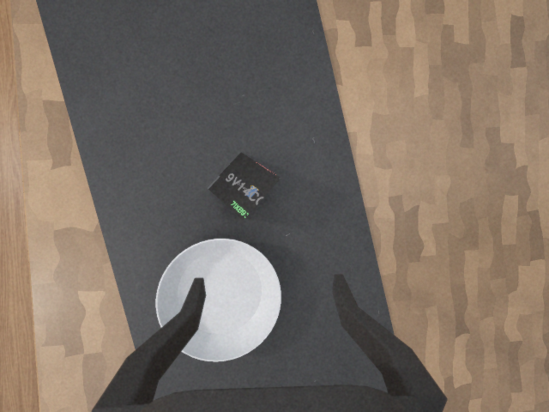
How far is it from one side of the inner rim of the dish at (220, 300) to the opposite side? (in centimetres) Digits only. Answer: 9.2
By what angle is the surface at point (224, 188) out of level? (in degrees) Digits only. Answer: 49
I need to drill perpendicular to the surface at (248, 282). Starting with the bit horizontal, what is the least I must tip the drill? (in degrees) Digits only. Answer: 90
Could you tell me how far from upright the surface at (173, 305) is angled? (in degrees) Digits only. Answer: 46
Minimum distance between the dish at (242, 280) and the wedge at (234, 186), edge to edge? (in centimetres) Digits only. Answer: 1.7
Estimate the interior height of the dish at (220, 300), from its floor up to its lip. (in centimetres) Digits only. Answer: 2.0
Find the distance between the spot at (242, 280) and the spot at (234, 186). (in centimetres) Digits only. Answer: 7.9
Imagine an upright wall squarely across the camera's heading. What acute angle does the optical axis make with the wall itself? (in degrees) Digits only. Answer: 10
